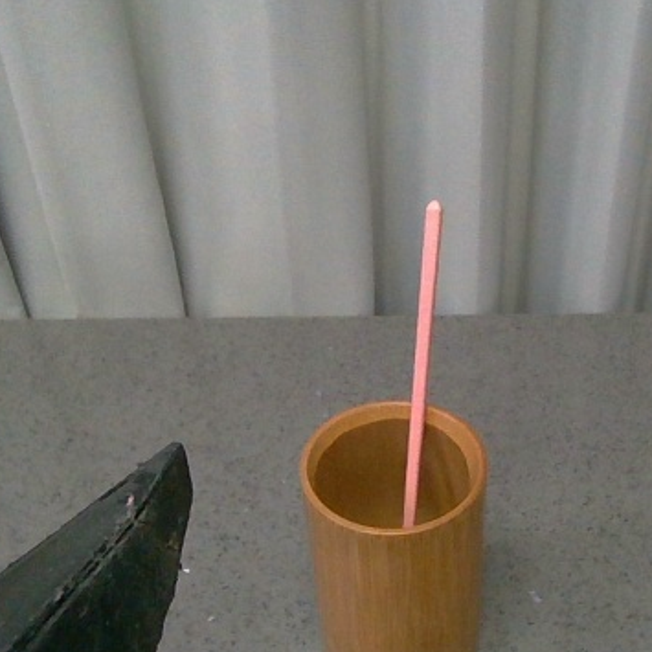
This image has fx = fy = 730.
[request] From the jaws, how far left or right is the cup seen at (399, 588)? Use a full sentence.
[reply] Relative to the jaws, the side-to-side position of the cup seen at (399, 588) is 1.6 centimeters to the left.
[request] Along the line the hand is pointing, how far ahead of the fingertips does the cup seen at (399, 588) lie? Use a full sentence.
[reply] Measured along the approach axis, the fingertips are short of the cup seen at (399, 588) by 12.3 centimeters.
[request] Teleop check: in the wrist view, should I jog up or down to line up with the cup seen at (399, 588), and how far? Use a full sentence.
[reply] In tool coordinates, the vertical delta from the gripper's pointing axis to the cup seen at (399, 588) is 18.2 centimeters down.
